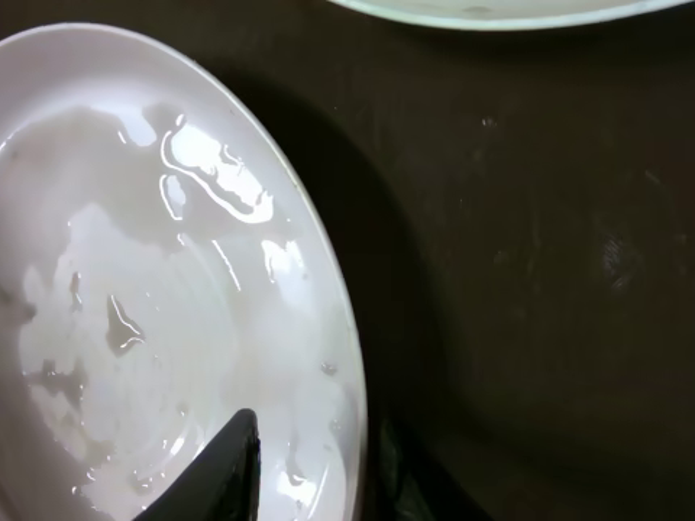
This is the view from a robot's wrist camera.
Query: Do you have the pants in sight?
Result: No
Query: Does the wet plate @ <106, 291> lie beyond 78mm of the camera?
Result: Yes
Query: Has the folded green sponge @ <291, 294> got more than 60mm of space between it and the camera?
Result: Not in this picture
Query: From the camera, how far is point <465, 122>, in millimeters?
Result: 101
